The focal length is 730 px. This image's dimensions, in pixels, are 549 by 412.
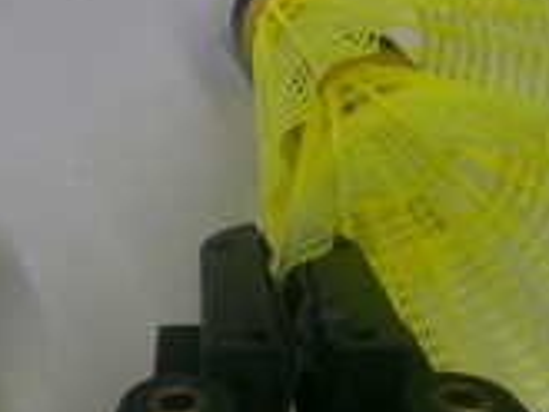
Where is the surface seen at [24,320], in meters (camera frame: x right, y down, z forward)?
(-0.045, 0.021, 0.125)

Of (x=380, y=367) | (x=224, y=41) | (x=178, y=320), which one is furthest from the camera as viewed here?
(x=224, y=41)

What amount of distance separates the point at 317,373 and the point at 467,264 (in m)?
0.06

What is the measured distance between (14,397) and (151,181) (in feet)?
0.17

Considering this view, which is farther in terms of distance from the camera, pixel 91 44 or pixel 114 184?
pixel 91 44

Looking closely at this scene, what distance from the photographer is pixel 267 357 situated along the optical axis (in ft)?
0.24

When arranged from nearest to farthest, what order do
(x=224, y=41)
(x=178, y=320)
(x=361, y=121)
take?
(x=361, y=121) → (x=178, y=320) → (x=224, y=41)

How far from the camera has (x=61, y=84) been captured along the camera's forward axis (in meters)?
0.16

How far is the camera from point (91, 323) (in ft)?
0.42

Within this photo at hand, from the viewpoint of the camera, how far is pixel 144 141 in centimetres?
15.6

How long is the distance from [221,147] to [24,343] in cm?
6.1

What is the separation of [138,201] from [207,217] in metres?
0.01

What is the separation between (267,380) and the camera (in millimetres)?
73

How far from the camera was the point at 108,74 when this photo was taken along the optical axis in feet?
0.54

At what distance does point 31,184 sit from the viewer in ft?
0.47

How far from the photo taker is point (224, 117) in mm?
165

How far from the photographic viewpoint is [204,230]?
0.15 m

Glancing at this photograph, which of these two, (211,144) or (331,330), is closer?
(331,330)

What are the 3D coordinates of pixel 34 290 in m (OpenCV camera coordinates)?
(-0.044, 0.016, 0.129)

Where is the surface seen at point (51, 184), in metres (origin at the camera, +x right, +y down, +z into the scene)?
(-0.045, -0.004, 0.144)

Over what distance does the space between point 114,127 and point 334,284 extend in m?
0.09

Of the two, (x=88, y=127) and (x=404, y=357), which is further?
(x=88, y=127)

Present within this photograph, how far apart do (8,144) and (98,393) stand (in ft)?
0.19
